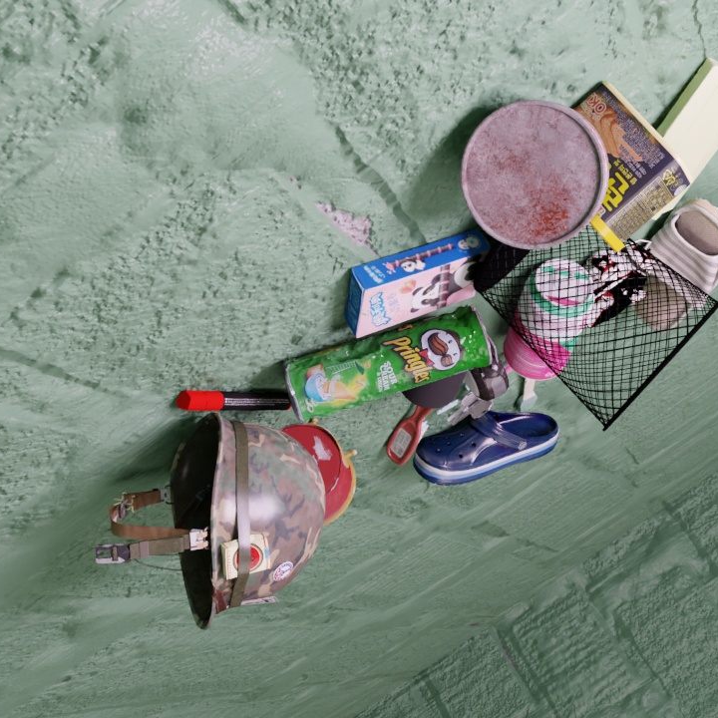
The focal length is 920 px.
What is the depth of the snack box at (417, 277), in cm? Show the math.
Edge pixels: (347, 298), (490, 247)
True size across the view ~ 16.2 cm
Size in the image = sqrt((490 - 347)**2 + (298 - 247)**2) = 152 px
Distance from the camera = focal length * true size / size in the image = 920 * 16.2 / 152 = 98.1 cm
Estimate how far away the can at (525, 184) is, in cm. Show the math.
Edge pixels: (534, 100), (534, 250)
True size across the view ~ 13.6 cm
Size in the image = 250 - 100 = 150 px
Distance from the camera = focal length * true size / size in the image = 920 * 13.6 / 150 = 83.4 cm
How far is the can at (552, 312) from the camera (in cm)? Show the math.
Edge pixels: (582, 265), (515, 371)
True size across the view ~ 16.0 cm
Size in the image = sqrt((582 - 515)**2 + (371 - 265)**2) = 125 px
Distance from the camera = focal length * true size / size in the image = 920 * 16.0 / 125 = 117.8 cm
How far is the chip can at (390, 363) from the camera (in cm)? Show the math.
Edge pixels: (288, 393), (486, 332)
True size across the view ~ 22.7 cm
Size in the image = sqrt((486 - 288)**2 + (393 - 332)**2) = 207 px
Distance from the camera = focal length * true size / size in the image = 920 * 22.7 / 207 = 100.9 cm
